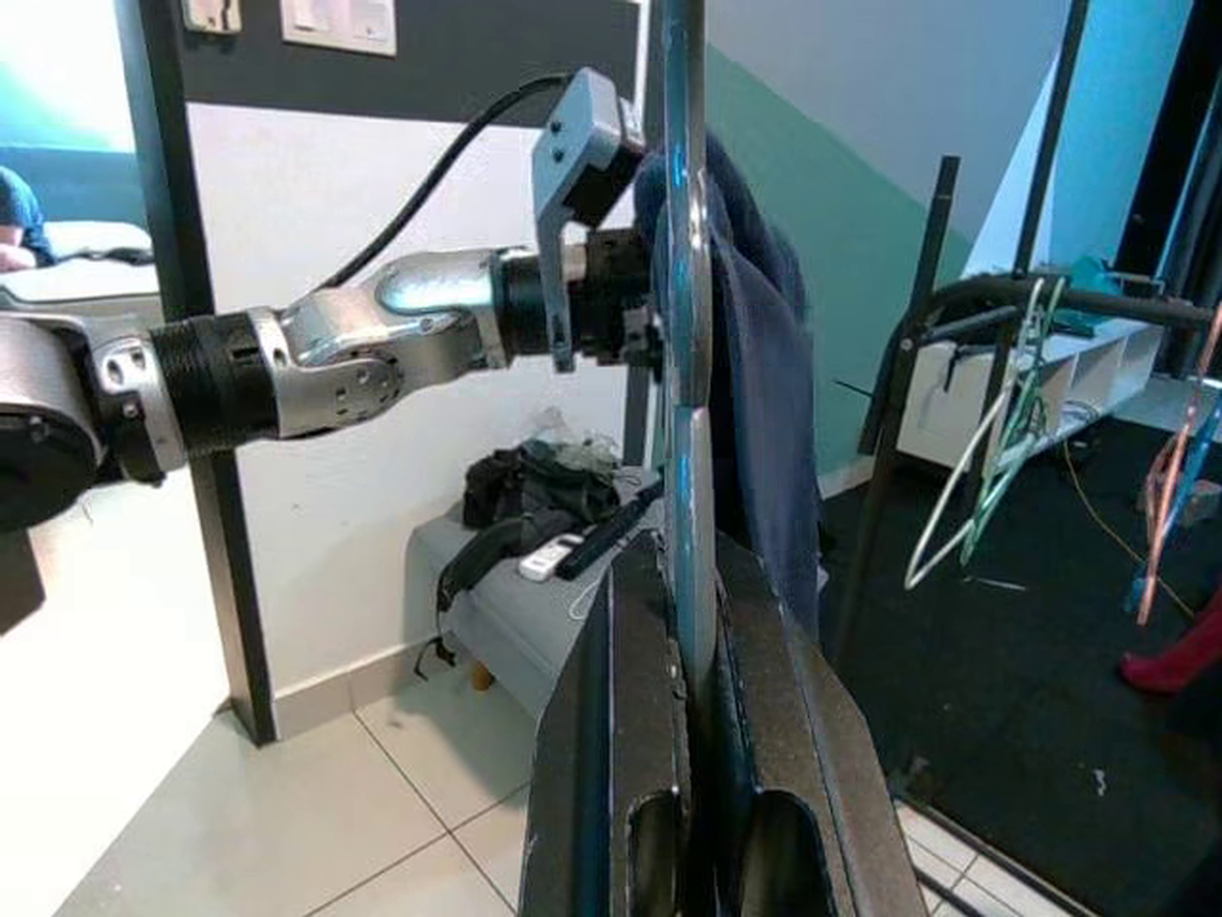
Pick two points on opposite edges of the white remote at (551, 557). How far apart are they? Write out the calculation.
Actual span ≈ 8.8 cm
Edge pixels: (523, 576), (581, 539)
Span in the image = sqrt((581 - 523)^2 + (576 - 539)^2) = 69 px
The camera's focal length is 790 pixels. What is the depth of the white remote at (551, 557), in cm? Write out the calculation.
Distance = focal length * actual span / span in the image = 790 * 8.8 / 69 = 100.8 cm
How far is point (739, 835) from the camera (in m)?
0.07
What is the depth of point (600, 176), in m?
0.29
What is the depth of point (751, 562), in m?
0.09
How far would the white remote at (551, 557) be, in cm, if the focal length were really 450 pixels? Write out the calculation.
Distance = focal length * actual span / span in the image = 450 * 8.8 / 69 = 57.4 cm
